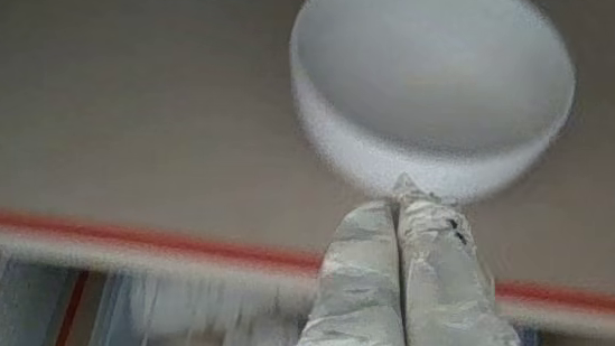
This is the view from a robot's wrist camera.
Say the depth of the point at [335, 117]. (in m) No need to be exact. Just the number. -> 0.28
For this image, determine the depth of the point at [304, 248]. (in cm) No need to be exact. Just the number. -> 31
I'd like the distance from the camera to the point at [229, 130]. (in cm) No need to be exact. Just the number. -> 35
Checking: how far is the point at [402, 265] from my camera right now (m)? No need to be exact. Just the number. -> 0.11
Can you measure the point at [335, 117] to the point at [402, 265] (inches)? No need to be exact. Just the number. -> 7
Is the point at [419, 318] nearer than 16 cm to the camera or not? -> Yep.
